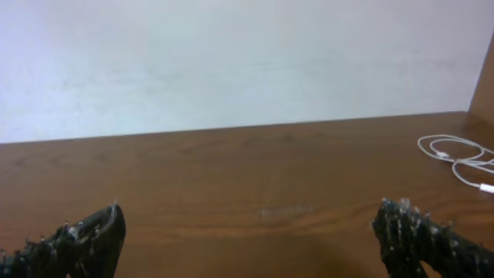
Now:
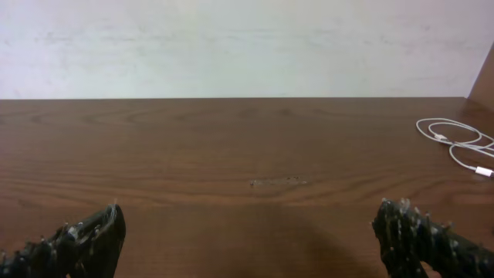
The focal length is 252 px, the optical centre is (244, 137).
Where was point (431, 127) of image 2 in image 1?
[432, 145]
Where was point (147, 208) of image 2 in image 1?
[161, 243]
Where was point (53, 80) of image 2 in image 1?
[70, 122]
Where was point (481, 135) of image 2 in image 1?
[483, 150]
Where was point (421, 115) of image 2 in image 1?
[422, 133]
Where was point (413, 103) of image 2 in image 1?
[413, 120]
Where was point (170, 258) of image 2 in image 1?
out of view
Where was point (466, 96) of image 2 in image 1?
[466, 109]
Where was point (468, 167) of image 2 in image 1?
[472, 184]
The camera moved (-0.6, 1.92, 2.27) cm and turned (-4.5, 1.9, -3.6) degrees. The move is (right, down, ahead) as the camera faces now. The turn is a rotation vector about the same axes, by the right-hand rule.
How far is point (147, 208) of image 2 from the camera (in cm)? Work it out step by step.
Match in image 1: (161, 243)
Lens distortion: small
Without the rotation = (161, 243) rotated by (4.5, -1.9, 3.6) degrees = (148, 216)
Shift in y = 216 - 208 = 8 px, too small to triangulate
Depth by eye ≈ 32.0 cm
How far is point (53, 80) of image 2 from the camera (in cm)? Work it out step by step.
Match in image 1: (70, 122)
Lens distortion: small
Without the rotation = (70, 122) rotated by (4.5, -1.9, 3.6) degrees = (58, 90)
Shift in y = 90 - 80 = 10 px
Pixels from centre = 90 - 137 = -47 px
Depth = (focal length × move down - pixels from centre × move ahead) / shift = (252 × 1.92 - (-47) × 2.27) / 10 = (483.84 - (-106.69)) / 10 = 590.53 / 10 = 59.1 cm
